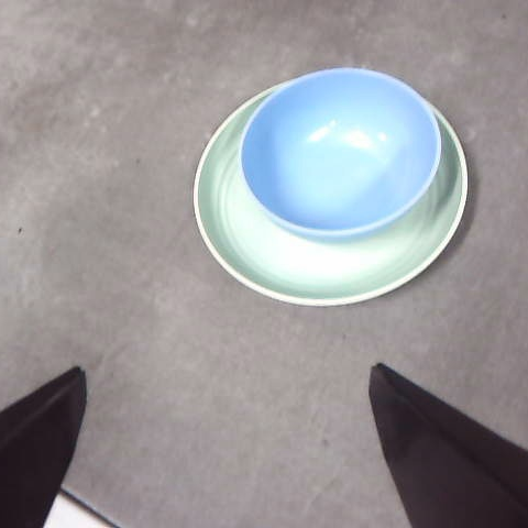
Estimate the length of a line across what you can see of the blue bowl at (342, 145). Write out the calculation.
Real span ≈ 13.2 cm
Opposite edges: (247, 183), (434, 121)
Span in the image = sqrt((434 - 247)^2 + (183 - 121)^2) = 197 px
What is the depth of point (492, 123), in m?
0.389
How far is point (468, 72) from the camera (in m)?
0.412
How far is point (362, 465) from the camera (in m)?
0.312
